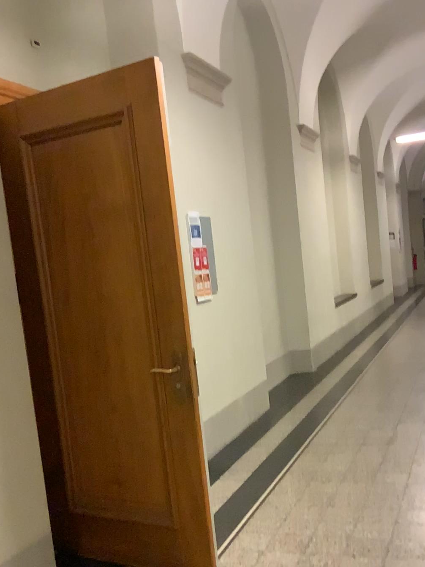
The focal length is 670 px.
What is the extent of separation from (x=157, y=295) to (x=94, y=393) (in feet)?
2.23

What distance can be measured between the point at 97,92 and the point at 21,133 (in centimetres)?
55

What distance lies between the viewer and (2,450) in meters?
2.89

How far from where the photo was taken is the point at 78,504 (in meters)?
3.53

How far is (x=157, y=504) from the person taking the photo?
322 centimetres

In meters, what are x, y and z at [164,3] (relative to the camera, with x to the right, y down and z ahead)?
(-0.34, -1.98, 4.91)

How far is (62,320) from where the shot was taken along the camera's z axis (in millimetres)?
3463

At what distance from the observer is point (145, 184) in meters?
3.04

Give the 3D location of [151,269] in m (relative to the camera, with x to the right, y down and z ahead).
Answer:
(-0.28, -0.06, 3.06)

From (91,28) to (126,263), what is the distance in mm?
2271

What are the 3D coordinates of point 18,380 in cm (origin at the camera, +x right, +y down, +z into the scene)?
(-87, 44, 305)

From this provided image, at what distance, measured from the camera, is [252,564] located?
3.13 metres

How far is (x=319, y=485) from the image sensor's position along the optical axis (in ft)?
13.3

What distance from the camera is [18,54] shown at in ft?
12.8

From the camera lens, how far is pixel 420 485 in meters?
3.87
